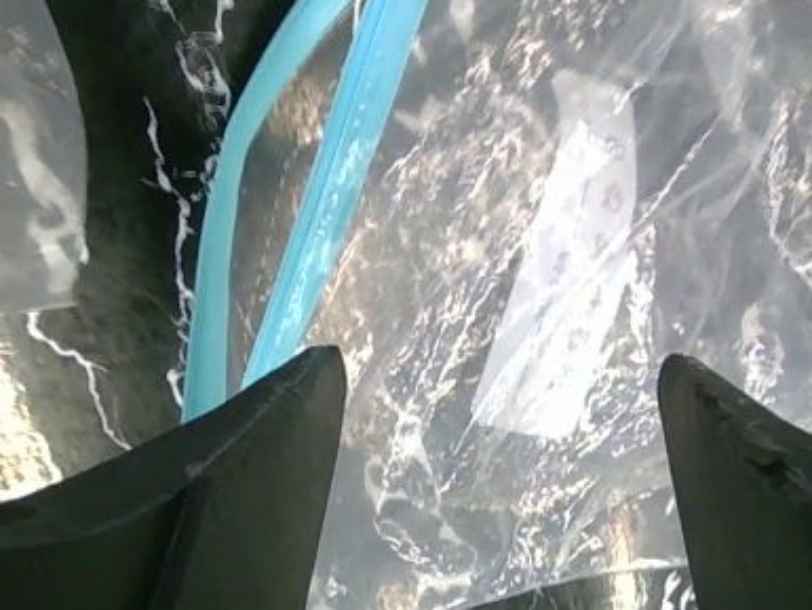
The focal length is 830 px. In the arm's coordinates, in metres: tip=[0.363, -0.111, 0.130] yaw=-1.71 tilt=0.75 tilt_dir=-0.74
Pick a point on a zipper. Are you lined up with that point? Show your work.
Zipper: at (346, 102)
Spot straight below the gripper: (321, 229)
Error right in the image: about -0.007 m, ignoring height (the point only appears right of the landing spot because of the viewpoint)
Error up in the image: about 0.042 m
Image right, in the arm's axes = (cos(yaw), sin(yaw)) = (cos(-1.71), sin(-1.71)) = (-0.139, -0.990)
Image up, in the arm's axes = (-sin(yaw), cos(yaw)) = (0.990, -0.139)
Move = error right * image right + error up * image up = -0.007 * (-0.139, -0.990) + 0.042 * (0.990, -0.139) = (0.043, 0.001) m
New position = tip + move = (0.363, -0.111) + (0.043, 0.001) = (0.406, -0.110) m
Length of the move = sqrt(0.043^2 + 0.001^2) = 0.043 m
Lined up (within 0.02 m)? 0.043 >= 0.02, so no
